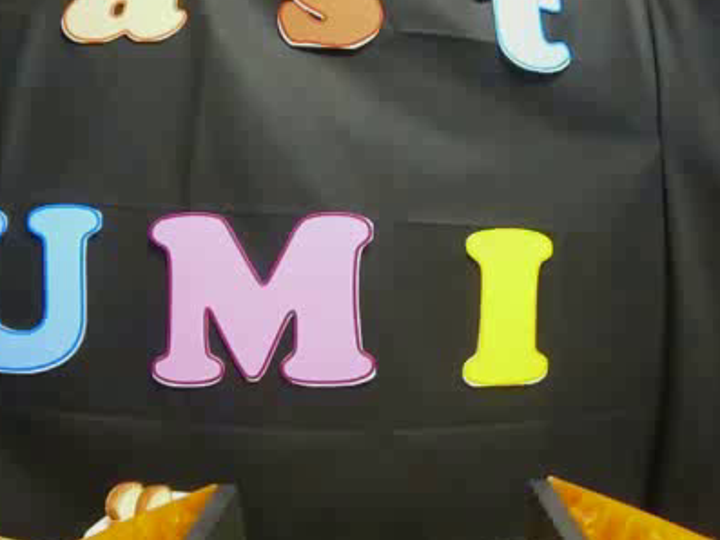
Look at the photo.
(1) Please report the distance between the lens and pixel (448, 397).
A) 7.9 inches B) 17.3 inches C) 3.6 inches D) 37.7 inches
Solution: D
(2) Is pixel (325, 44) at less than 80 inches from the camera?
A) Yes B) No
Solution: A
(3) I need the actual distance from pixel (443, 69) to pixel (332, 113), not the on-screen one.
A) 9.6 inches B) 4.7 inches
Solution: A
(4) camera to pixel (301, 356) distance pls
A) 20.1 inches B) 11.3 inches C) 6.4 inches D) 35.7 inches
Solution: D
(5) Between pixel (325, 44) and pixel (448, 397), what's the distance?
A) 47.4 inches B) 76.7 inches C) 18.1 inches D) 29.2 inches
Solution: D
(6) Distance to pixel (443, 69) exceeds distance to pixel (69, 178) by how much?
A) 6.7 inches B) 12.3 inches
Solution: A
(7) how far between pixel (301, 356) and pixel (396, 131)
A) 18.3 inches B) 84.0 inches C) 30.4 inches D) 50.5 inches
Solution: A
